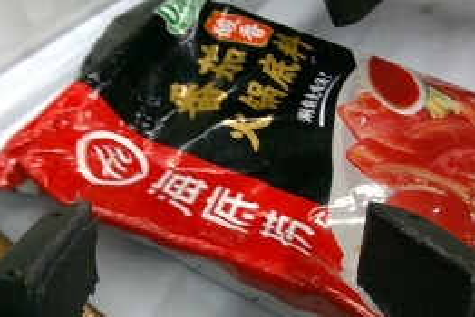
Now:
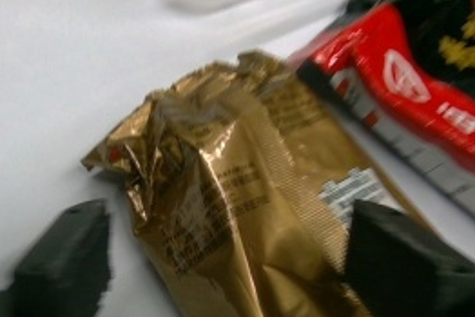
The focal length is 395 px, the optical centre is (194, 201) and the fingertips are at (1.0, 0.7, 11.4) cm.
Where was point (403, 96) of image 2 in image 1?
[107, 184]
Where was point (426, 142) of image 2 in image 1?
[138, 233]
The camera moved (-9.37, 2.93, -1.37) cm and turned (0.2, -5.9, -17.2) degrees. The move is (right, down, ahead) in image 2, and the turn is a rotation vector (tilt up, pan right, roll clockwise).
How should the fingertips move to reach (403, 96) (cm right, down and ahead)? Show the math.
Same point in image 1: (107, 184)
Lens distortion: small
Corrected for the turn = (107, 184) rotated by (-0.2, 5.9, 17.2) degrees = (157, 167)
Parallax in x = 157 - 403 = -246 px
Pixels from centre = 157 - 194 = -37 px
Depth = (focal length × move right - pixels from centre × move ahead) / parallax = (395 × (-9.37) - (-37) × (-1.37)) / (-246) = (-3701.15 - 50.69) / (-246) = -3751.84 / (-246) = 15.3 cm
Right of the camera = (x - centre x) × depth / focal length = (403 - 194) × 15.3 / 395 = 8.1 cm
Down from the camera = (y - centre y) × depth / focal length = (96 - 201) × 15.3 / 395 = -4.1 cm
Offset = (right, down, depth) - fingertips = (8.1, -4.1, 15.3) - (1.0, 0.7, 11.4) = (7.1, -4.8, 3.9) cm
Between the fingers? no
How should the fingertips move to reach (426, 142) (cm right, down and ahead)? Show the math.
Same point in image 1: (138, 233)
Lens distortion: small
Corrected for the turn = (138, 233) rotated by (-0.2, 5.9, 17.2) degrees = (171, 222)
Parallax in x = 171 - 426 = -255 px
Pixels from centre = 171 - 194 = -23 px
Depth = (focal length × move right - pixels from centre × move ahead) / parallax = (395 × (-9.37) - (-23) × (-1.37)) / (-255) = (-3701.15 - 31.51) / (-255) = -3732.66 / (-255) = 14.6 cm
Right of the camera = (x - centre x) × depth / focal length = (426 - 194) × 14.6 / 395 = 8.6 cm
Down from the camera = (y - centre y) × depth / focal length = (142 - 201) × 14.6 / 395 = -2.2 cm
Offset = (right, down, depth) - fingertips = (8.6, -2.2, 14.6) - (1.0, 0.7, 11.4) = (7.6, -2.9, 3.2) cm
Between the fingers? no
